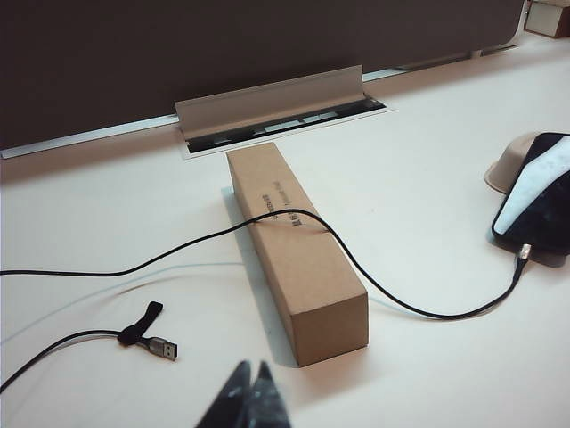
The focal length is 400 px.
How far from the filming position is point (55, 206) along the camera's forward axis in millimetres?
581

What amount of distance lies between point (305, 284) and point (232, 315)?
104 millimetres

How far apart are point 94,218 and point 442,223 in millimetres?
452

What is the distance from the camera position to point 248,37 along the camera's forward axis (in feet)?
2.389

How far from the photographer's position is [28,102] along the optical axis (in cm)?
66.9

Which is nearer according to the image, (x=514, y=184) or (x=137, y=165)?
(x=514, y=184)

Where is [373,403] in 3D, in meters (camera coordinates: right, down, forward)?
(0.064, 0.149, 0.321)

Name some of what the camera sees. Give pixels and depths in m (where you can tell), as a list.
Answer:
- table (419, 135): 0.671 m
- USB plug (161, 347): 0.364 m
- cardboard box (294, 253): 0.366 m
- charging cable (401, 302)

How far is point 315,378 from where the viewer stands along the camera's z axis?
34.1cm

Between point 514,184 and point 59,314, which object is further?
point 514,184

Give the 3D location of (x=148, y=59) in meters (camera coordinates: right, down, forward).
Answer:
(-0.245, -0.265, 0.691)

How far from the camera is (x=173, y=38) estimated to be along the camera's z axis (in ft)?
2.251

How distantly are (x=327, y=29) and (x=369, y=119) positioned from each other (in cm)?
19.7

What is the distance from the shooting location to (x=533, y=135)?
538mm

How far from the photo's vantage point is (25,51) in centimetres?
62.3

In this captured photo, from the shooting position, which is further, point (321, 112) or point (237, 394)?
point (321, 112)

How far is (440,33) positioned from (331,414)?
0.824m

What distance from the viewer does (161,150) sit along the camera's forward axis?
0.698m
